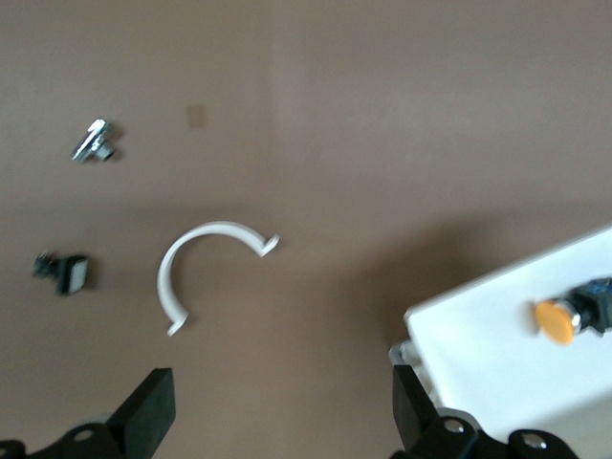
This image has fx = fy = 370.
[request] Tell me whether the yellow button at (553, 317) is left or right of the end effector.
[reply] Right
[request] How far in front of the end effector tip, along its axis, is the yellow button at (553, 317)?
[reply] 167 millimetres
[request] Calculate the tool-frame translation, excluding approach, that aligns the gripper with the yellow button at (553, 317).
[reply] Right 231 millimetres and down 29 millimetres
